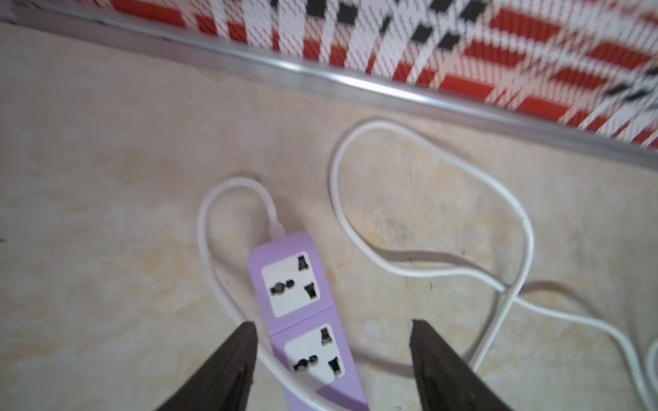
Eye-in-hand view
the purple power strip forward distance from tips along the gripper's pointing direction	52 mm
the purple power strip left/right of gripper	left
